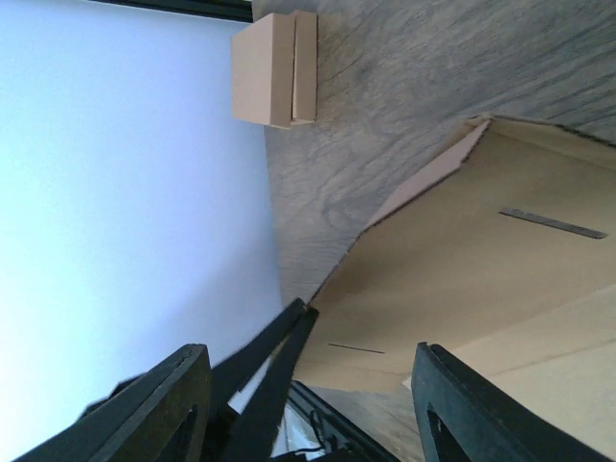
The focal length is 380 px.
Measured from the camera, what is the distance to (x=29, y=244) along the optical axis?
0.600 meters

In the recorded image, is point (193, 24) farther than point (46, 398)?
Yes

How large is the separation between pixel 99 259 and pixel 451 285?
61.6cm

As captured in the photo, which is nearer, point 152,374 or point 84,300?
point 152,374

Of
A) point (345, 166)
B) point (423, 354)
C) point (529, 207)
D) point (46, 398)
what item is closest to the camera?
point (423, 354)

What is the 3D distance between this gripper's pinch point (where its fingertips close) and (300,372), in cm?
17.7

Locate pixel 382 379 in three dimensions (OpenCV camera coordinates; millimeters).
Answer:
(64, 125, 315)

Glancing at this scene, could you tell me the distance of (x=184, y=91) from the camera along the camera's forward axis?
0.713m

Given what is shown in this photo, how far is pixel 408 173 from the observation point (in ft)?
1.150

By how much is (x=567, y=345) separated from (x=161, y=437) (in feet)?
0.820

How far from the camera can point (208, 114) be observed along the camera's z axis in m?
0.730

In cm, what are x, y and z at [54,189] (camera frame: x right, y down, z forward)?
(-41.9, -7.0, 61.9)

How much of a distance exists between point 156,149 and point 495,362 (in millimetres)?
635

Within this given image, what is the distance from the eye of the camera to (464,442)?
0.216 feet

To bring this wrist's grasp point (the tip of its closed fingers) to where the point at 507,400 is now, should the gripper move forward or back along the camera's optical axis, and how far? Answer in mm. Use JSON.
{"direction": "back", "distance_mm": 32}

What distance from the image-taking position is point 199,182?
71.7cm

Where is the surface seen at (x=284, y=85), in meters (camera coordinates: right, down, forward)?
(-0.028, -0.187, 0.480)

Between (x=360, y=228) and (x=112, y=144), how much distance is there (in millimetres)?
487

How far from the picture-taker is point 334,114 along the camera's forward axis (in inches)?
18.25

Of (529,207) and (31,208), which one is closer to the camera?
(529,207)

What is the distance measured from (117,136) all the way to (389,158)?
0.516m

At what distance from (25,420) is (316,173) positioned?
0.593m

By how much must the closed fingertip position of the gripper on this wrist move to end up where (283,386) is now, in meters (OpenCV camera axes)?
(-0.011, 0.033, 0.066)

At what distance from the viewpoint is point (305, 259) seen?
58.5 cm

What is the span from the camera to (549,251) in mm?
171

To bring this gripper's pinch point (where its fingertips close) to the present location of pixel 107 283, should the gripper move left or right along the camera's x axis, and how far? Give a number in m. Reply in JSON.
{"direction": "left", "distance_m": 0.345}

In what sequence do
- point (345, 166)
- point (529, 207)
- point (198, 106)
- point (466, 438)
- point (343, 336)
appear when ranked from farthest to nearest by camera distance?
1. point (198, 106)
2. point (345, 166)
3. point (343, 336)
4. point (529, 207)
5. point (466, 438)
